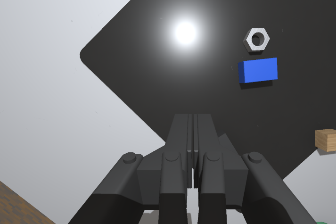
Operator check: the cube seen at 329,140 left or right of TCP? right
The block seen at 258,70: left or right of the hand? right
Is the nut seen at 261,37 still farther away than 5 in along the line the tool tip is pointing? Yes
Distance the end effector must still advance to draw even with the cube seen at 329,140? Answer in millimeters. 215
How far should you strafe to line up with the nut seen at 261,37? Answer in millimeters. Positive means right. 129
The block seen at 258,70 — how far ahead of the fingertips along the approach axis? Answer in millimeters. 250
